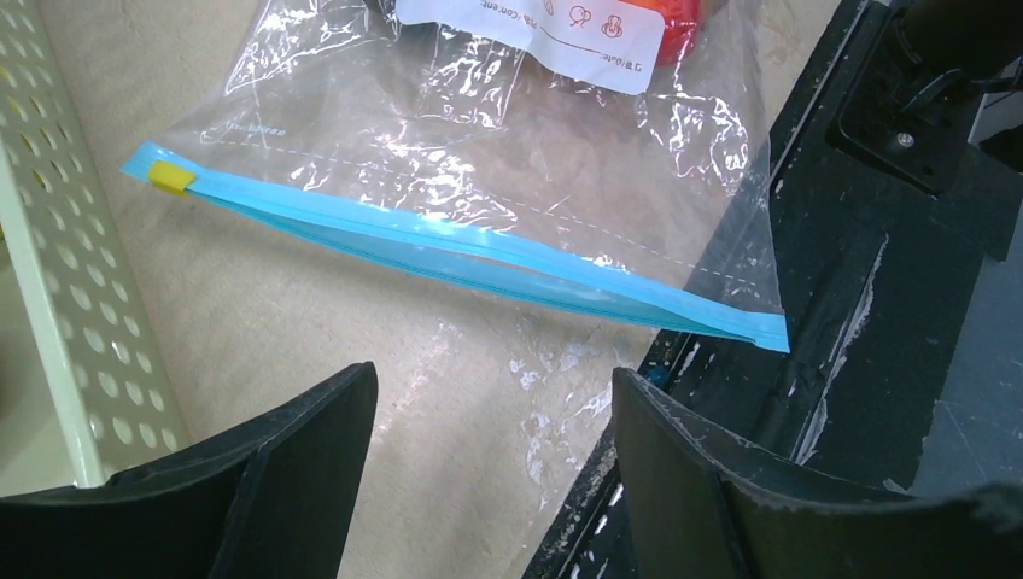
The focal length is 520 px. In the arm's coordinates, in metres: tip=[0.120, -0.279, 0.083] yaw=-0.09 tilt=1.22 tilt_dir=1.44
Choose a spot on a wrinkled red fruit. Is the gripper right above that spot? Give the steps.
Wrinkled red fruit: at (687, 29)
Where the gripper would land: (478, 416)
Offset right in the image ≈ 0.089 m
Offset up in the image ≈ 0.172 m
Image right, in the arm's axes = (cos(yaw), sin(yaw)) = (cos(-0.09), sin(-0.09)) = (0.996, -0.090)
Image up, in the arm's axes = (-sin(yaw), cos(yaw)) = (0.090, 0.996)
Move = offset right × image right + offset up × image up = 0.089 × (0.996, -0.090) + 0.172 × (0.090, 0.996) = (0.104, 0.163) m
New position = tip + move = (0.120, -0.279) + (0.104, 0.163) = (0.224, -0.116) m
Distance to move = √(0.104² + 0.163²) = 0.193 m
Lined up (within 0.02 m)? 0.193 ≥ 0.02, so no
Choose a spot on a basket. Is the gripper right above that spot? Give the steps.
Basket: at (91, 415)
Where the gripper would land: (478, 416)
Offset right in the image ≈ -0.098 m
Offset up in the image ≈ -0.015 m
Image right, in the arm's axes = (cos(yaw), sin(yaw)) = (cos(-0.09), sin(-0.09)) = (0.996, -0.090)
Image up, in the arm's axes = (-sin(yaw), cos(yaw)) = (0.090, 0.996)
Move = offset right × image right + offset up × image up = -0.098 × (0.996, -0.090) + (-0.015) × (0.090, 0.996) = (-0.099, -0.006) m
New position = tip + move = (0.120, -0.279) + (-0.099, -0.006) = (0.021, -0.285) m
Distance to move = √((-0.099)² + (-0.006)²) = 0.099 m
Lined up (within 0.02 m)? 0.099 ≥ 0.02, so no
